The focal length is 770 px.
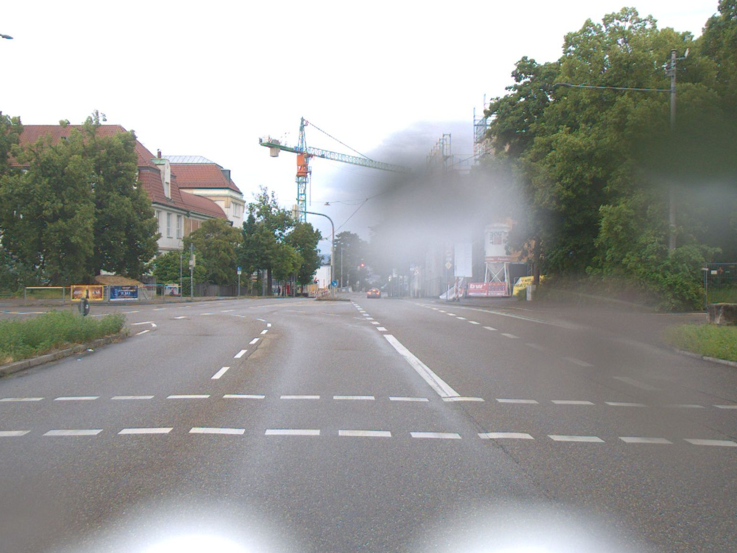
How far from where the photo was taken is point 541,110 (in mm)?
48891

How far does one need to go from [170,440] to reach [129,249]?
55.4 metres

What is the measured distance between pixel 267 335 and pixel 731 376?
1089 cm

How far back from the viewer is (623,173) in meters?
37.1

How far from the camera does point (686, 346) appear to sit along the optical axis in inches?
681

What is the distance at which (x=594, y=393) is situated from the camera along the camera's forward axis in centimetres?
1071

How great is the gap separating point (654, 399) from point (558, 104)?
112 ft

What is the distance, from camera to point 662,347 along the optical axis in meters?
18.1

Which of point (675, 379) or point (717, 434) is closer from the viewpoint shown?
point (717, 434)

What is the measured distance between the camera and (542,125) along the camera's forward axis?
42932mm

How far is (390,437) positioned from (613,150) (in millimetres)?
33224

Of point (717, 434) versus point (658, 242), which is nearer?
point (717, 434)

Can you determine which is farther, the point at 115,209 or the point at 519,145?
the point at 115,209

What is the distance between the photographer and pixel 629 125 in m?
36.7

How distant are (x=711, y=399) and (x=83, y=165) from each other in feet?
159

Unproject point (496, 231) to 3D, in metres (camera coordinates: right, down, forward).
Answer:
(11.78, -3.98, 71.19)

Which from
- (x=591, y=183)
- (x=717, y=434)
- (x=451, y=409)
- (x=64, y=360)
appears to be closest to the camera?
(x=717, y=434)

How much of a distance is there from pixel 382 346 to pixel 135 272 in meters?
47.1

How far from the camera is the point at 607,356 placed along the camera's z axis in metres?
16.0

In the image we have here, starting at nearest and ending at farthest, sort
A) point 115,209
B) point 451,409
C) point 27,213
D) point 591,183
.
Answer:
point 451,409 → point 591,183 → point 27,213 → point 115,209

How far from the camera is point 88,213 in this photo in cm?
4931

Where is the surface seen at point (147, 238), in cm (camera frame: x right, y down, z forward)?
(-1722, -279, 5949)

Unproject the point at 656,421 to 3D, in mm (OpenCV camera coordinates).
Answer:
(3186, 1521, 8603)
